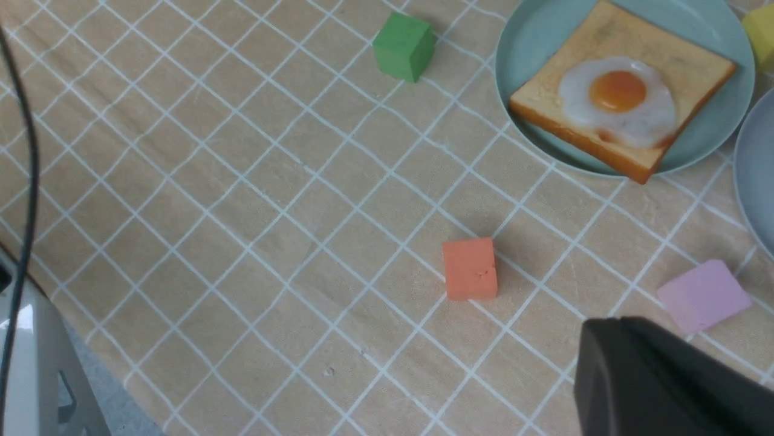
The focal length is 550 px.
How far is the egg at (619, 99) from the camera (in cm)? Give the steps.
Actual span ≈ 8.2 cm
Edge pixels: (559, 86), (675, 111)
Apparent span = √((675 - 559)² + (111 - 86)²) = 119 px
Depth = focal length × actual span / apparent span = 550 × 8.2 / 119 = 37.9 cm
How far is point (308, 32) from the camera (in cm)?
49.0
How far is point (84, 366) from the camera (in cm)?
46.8
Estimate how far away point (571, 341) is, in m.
0.381
